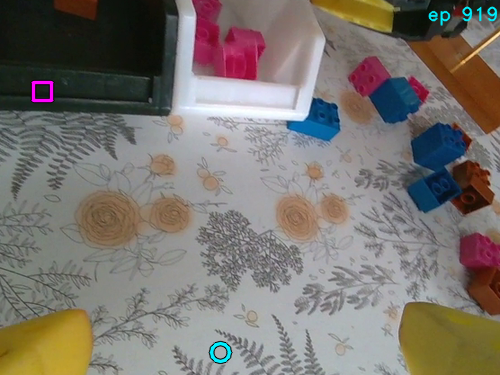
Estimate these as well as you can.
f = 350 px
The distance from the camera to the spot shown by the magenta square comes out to 20.7 cm.
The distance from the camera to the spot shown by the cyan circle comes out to 21.8 cm.
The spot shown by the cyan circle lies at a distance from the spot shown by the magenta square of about 19.5 cm.
